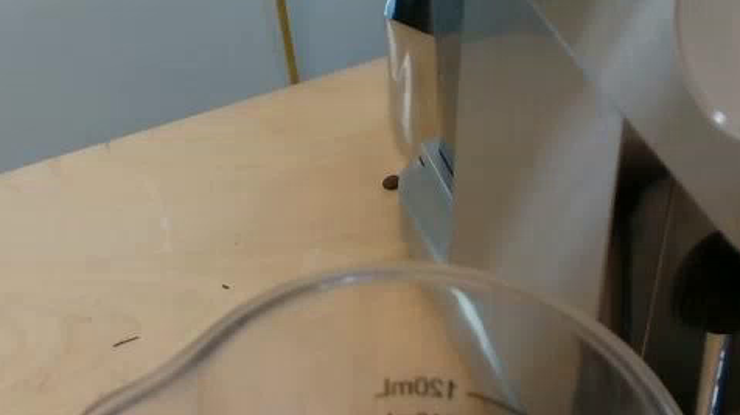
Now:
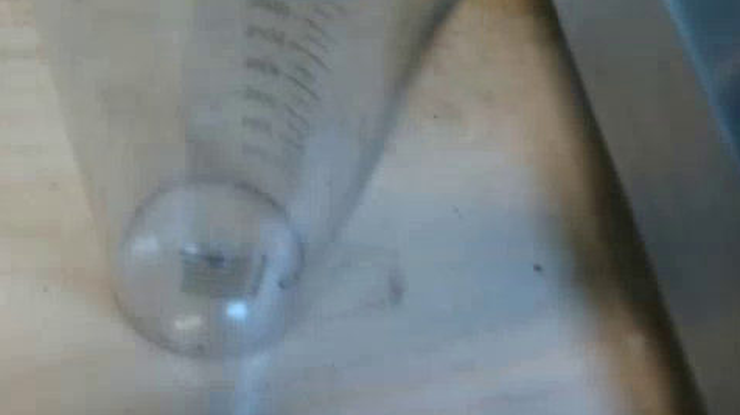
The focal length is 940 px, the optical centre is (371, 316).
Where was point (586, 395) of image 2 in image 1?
out of view
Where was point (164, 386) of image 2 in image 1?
out of view
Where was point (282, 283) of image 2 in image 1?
out of view
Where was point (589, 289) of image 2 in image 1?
out of view
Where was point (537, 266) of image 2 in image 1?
out of view
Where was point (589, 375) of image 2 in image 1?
out of view
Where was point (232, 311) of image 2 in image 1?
out of view
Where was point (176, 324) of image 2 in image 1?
out of view
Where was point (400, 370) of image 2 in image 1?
out of view
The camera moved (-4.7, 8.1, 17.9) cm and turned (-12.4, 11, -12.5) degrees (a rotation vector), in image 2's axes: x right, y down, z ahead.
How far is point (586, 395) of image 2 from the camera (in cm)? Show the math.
In image 1: out of view, so can't triangulate
Depth by eye: about 19.7 cm
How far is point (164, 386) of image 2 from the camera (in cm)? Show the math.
In image 1: out of view, so can't triangulate
Depth by eye: about 18.0 cm
